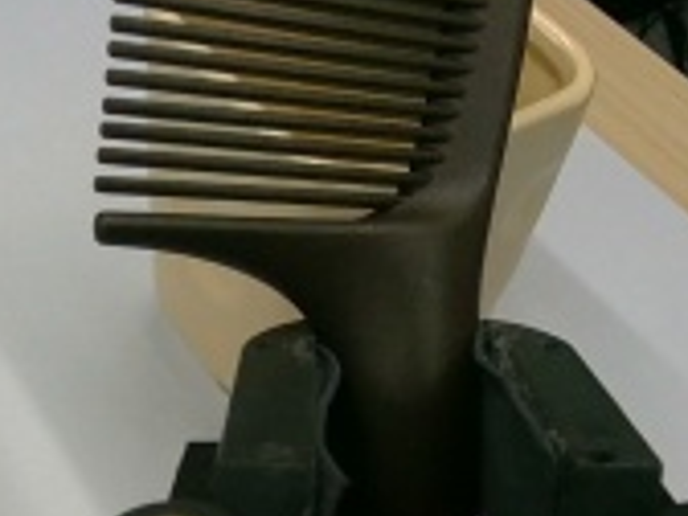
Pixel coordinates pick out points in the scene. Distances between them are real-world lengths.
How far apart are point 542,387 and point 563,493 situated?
1.4 cm

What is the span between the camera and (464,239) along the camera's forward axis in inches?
3.30

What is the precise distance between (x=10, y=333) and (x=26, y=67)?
12.7 cm

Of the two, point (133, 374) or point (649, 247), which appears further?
point (649, 247)

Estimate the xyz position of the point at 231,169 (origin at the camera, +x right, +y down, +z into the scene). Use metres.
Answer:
(-0.011, -0.008, 0.086)

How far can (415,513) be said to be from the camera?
86 mm

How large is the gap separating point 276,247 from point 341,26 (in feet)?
0.07

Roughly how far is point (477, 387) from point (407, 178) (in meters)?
0.02

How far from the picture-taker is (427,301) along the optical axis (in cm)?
8.4

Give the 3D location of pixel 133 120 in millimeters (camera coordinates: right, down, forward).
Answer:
(-21, -13, 88)

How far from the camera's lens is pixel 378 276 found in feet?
0.27

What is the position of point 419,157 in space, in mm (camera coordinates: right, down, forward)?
(7, -9, 84)

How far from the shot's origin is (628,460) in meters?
0.07

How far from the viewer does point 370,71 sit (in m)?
0.08

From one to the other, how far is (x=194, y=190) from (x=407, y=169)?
21 millimetres

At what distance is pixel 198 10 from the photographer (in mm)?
86

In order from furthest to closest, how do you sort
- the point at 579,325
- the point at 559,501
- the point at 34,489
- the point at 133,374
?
the point at 579,325
the point at 133,374
the point at 34,489
the point at 559,501

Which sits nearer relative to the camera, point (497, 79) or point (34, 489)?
point (497, 79)

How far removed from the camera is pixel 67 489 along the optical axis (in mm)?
233

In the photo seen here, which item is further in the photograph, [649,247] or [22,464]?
[649,247]

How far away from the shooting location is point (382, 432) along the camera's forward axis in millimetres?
86

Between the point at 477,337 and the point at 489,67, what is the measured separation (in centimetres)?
2.6

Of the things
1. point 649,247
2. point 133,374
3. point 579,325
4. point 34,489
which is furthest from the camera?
point 649,247
